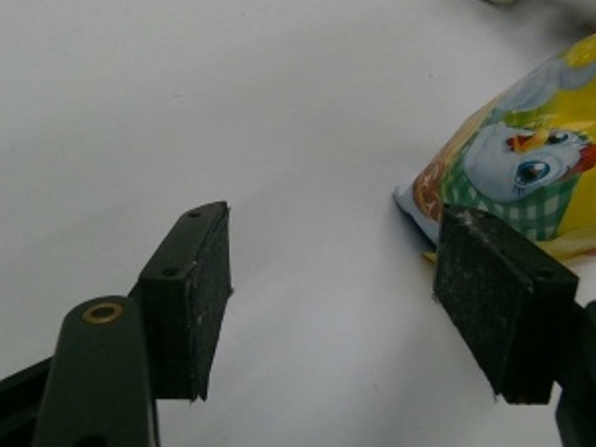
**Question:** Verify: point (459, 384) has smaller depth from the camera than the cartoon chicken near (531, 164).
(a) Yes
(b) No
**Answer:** (b)

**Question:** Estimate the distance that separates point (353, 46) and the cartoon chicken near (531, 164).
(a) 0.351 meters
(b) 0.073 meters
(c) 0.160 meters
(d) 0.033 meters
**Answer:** (c)

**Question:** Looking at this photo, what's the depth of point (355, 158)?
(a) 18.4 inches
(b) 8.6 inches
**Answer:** (b)

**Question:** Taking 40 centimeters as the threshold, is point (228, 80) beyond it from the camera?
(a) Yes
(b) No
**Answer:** (b)

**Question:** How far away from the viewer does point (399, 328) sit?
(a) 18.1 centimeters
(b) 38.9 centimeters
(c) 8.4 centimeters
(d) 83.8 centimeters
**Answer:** (a)

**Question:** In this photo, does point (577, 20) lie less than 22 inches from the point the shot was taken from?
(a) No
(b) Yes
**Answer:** (b)

